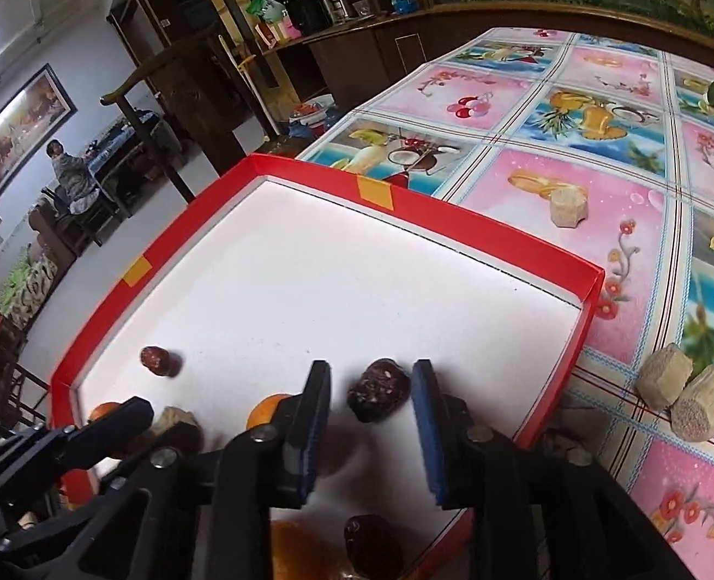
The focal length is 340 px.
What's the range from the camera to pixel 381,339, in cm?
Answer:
about 14.8 centimetres
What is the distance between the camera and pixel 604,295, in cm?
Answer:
about 12.6 centimetres
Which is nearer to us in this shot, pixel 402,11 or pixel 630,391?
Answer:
pixel 630,391
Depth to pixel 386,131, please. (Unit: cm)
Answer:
about 26.9 centimetres
